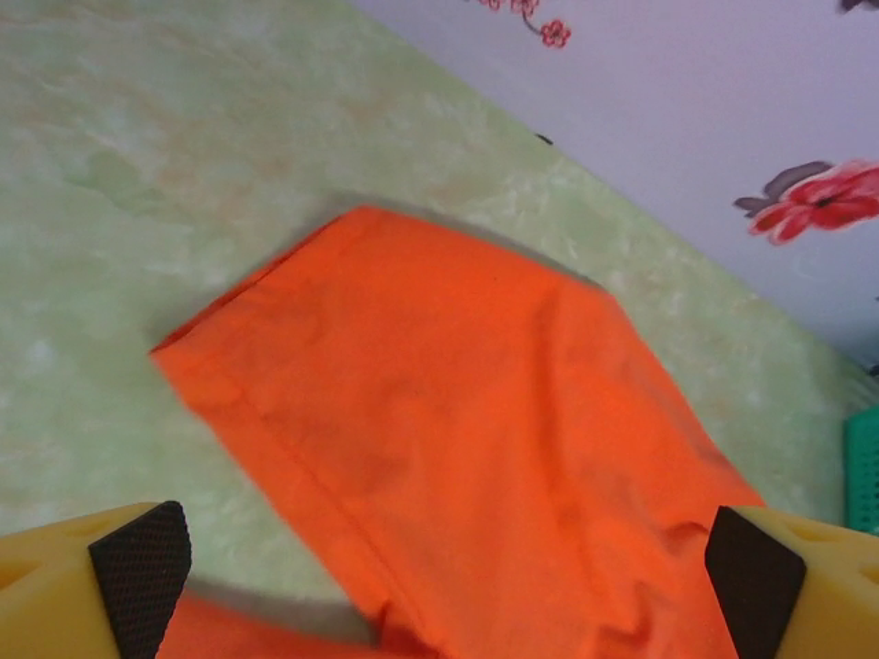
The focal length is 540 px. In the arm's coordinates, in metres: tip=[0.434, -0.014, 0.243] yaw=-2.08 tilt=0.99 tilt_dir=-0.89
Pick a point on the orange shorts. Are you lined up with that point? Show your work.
Orange shorts: at (449, 411)
Spot straight below the gripper: (235, 522)
Gap right in the picture: about 0.114 m
Gap up in the picture: about 0.068 m
Picture right, in the arm's axes = (cos(yaw), sin(yaw)) = (cos(-2.08), sin(-2.08)) = (-0.487, -0.873)
Picture up, in the arm's axes = (-sin(yaw), cos(yaw)) = (0.873, -0.487)
Move = gap right * picture right + gap up * picture up = 0.114 * (-0.487, -0.873) + 0.068 * (0.873, -0.487) = (0.004, -0.133) m
Goal = tip + move = (0.434, -0.014) + (0.004, -0.133) = (0.438, -0.147) m
Distance to move = sqrt(0.004^2 + (-0.133)^2) = 0.133 m
Lined up (within 0.02 m)? 0.133 >= 0.02, so no
